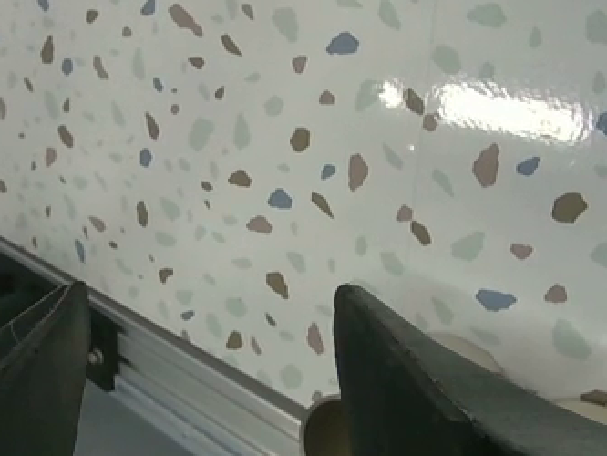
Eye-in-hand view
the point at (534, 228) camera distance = 33.7 cm
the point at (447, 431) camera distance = 8.1 cm
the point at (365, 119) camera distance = 37.3 cm
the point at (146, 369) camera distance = 57.2 cm
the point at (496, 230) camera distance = 34.9 cm
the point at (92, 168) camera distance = 53.9 cm
